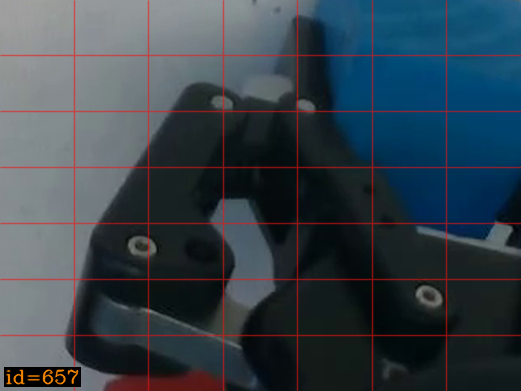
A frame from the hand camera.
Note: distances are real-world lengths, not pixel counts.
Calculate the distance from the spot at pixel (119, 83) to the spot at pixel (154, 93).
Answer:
0.4 in
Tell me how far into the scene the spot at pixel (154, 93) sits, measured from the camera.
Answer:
11.0 in
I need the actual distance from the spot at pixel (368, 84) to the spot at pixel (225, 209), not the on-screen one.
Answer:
4.6 in
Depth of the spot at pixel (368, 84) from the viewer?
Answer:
7.8 in
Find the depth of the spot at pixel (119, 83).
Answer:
10.9 in
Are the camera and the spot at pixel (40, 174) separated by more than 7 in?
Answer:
yep
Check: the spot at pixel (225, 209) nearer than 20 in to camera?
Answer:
yep
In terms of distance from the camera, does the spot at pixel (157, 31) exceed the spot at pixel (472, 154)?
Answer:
yep
